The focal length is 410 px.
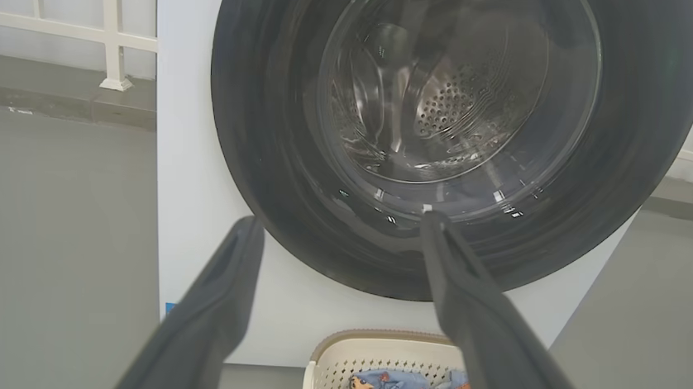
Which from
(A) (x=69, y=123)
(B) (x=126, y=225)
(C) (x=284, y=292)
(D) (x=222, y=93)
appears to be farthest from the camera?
(A) (x=69, y=123)

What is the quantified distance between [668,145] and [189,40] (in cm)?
49.2

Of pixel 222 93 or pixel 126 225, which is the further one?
pixel 126 225

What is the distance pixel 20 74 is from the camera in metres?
1.213

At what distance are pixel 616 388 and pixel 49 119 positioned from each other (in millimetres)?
1538

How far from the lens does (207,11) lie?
1.177 feet

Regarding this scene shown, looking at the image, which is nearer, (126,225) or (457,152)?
(457,152)

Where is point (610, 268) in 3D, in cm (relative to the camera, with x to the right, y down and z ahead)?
(72.4, 20.5, 108.7)

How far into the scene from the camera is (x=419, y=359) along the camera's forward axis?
0.580m

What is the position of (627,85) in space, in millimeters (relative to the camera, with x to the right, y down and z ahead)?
(284, -110, 395)

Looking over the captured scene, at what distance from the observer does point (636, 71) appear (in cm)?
38.6

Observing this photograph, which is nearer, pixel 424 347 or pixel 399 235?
pixel 399 235

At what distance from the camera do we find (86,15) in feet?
3.925

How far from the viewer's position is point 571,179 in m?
0.453

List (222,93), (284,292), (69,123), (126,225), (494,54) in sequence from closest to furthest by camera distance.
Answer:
1. (222,93)
2. (494,54)
3. (284,292)
4. (126,225)
5. (69,123)

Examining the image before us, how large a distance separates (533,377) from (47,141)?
1.301m

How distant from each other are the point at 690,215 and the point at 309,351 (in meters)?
1.617

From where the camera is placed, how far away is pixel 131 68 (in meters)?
1.314

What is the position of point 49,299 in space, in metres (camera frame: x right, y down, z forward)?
(-0.477, 0.170, 0.660)

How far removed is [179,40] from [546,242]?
445 mm

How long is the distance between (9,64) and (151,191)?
2.547 ft

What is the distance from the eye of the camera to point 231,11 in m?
0.337

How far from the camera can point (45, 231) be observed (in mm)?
786
